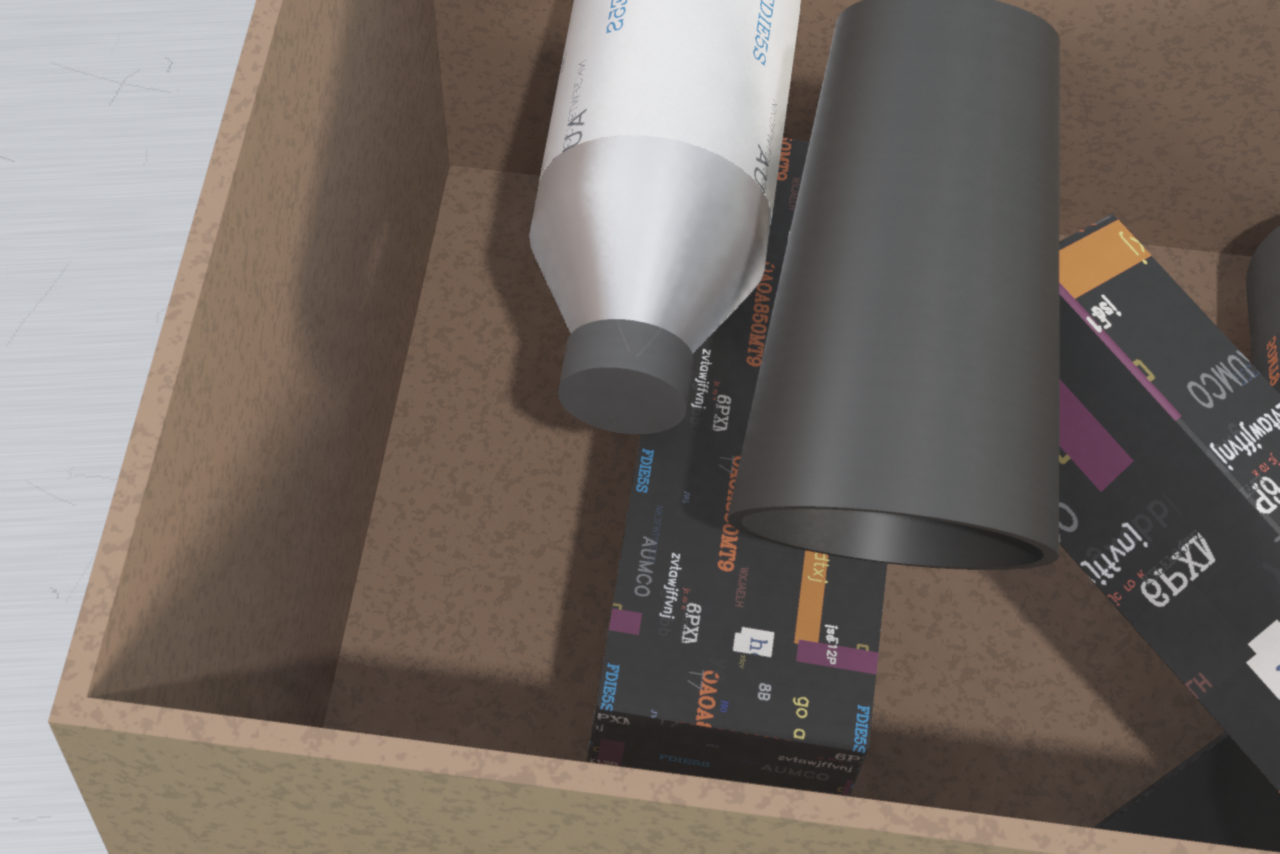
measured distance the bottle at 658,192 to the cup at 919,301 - 9.6 cm
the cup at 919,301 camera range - 50.1 cm
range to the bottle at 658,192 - 57.7 cm
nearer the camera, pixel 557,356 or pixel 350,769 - Pixel 350,769
